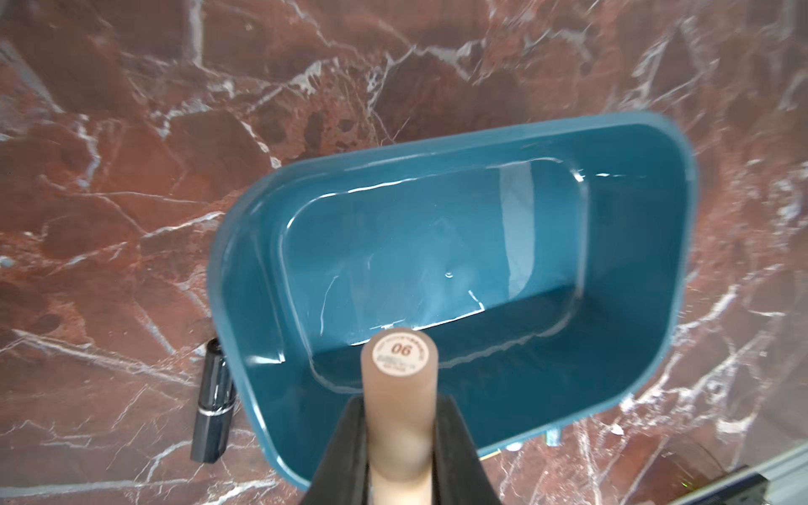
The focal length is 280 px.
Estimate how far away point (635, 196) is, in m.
0.171
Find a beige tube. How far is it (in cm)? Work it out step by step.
Pixel: (400, 354)
Edges: (365, 416), (434, 416)
Size in pixels = 434 - 365 = 69 px
Physical size ≈ 1.9 cm
Depth = focal length * physical size / size in pixels = 280 * 1.9 / 69 = 7.7 cm
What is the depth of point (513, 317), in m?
0.226
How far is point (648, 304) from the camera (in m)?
0.178
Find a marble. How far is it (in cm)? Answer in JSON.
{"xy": [161, 100], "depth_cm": 14.4}
